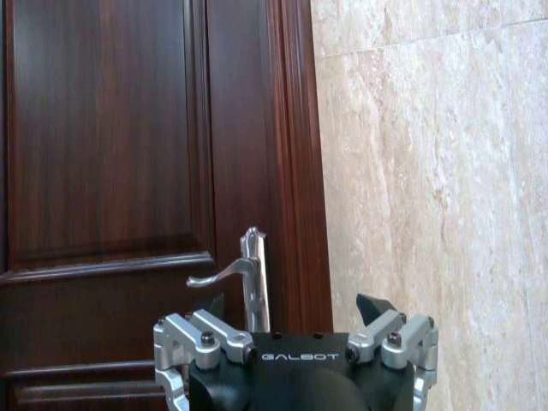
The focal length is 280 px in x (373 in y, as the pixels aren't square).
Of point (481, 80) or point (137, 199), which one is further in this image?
point (137, 199)

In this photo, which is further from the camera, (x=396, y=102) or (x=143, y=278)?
(x=143, y=278)

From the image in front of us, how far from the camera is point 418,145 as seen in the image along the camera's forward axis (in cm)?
34.8

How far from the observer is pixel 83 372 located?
0.49 m

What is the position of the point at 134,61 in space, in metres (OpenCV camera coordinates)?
(-0.265, -0.207, 0.504)

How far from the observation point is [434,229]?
0.34 meters

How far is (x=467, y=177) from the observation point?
34.0 cm

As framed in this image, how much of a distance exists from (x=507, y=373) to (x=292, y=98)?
0.36m

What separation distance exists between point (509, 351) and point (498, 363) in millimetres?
17

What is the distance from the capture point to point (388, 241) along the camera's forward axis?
34.7 centimetres

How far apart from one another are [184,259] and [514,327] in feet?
1.54

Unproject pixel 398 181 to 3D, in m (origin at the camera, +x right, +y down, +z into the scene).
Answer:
(0.153, -0.028, 0.349)

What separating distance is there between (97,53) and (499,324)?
0.71 m

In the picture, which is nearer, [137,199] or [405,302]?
[405,302]

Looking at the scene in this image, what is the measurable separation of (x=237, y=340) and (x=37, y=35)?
67.1 centimetres

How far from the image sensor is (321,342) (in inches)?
5.22

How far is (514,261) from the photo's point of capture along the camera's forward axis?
1.082 feet

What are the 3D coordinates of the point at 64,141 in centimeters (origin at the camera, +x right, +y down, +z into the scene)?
(-40.2, -9.8, 51.4)

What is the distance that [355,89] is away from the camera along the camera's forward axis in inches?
14.21

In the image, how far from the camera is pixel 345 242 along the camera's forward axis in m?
0.35

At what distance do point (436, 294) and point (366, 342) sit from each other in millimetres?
266
